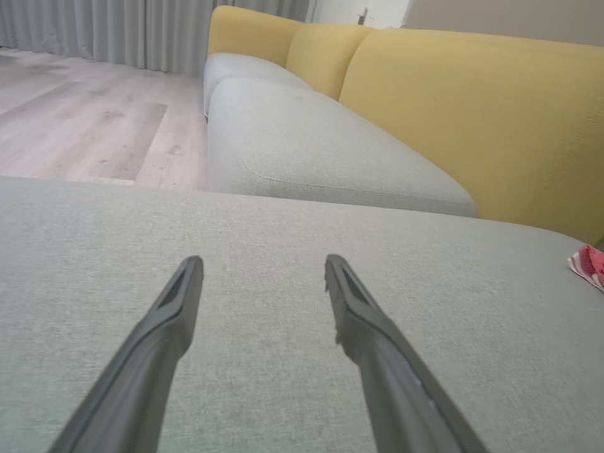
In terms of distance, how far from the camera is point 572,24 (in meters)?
0.919

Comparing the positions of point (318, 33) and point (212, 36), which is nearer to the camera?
point (318, 33)

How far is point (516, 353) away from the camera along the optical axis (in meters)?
0.245

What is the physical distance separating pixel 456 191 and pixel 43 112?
1871 millimetres

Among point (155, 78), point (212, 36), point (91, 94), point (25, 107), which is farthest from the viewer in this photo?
point (155, 78)

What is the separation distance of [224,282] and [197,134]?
5.323 feet

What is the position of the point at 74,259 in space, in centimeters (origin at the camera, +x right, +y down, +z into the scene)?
(-16.8, 2.4, 20.6)

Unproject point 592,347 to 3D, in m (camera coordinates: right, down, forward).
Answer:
(0.251, 0.105, 0.280)

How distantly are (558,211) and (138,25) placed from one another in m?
3.597

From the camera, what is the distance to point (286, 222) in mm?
335

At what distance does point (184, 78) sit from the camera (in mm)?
2945

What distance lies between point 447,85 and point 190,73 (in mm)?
3046

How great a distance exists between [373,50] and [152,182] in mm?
1042

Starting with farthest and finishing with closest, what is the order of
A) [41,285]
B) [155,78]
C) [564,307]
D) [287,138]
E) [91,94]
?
1. [155,78]
2. [91,94]
3. [287,138]
4. [564,307]
5. [41,285]

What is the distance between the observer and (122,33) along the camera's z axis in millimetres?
2837

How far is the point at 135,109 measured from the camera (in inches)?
70.81

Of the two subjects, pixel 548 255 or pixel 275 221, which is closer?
pixel 275 221

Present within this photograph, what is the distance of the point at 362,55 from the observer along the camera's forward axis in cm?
140.3

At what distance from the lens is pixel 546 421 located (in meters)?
0.202

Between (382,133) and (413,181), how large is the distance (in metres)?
0.339

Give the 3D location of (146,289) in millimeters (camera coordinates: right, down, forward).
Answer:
(-108, 43, 200)

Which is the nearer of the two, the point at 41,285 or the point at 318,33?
the point at 41,285

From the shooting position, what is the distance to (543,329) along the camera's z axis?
0.921 ft
